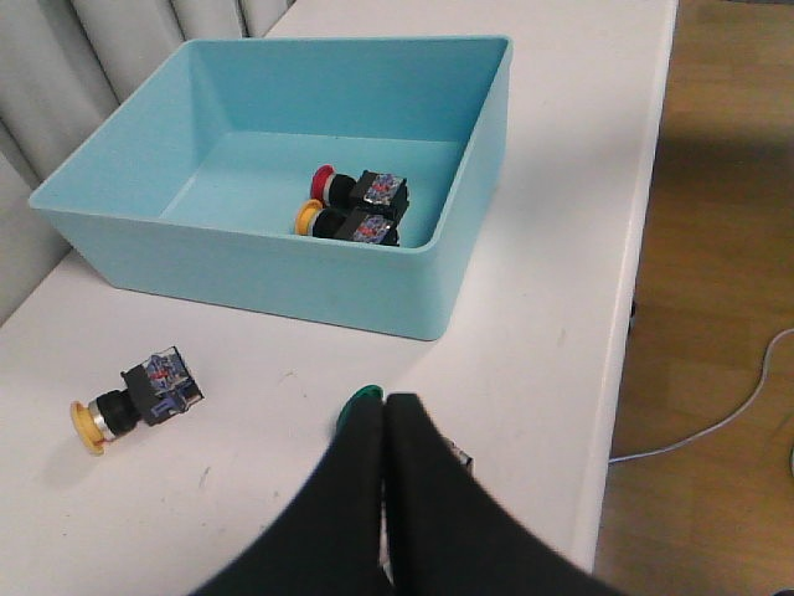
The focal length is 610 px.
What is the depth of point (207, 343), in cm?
44.8
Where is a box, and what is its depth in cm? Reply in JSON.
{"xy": [180, 198], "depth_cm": 56.9}
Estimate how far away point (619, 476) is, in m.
1.043
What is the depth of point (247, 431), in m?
0.394
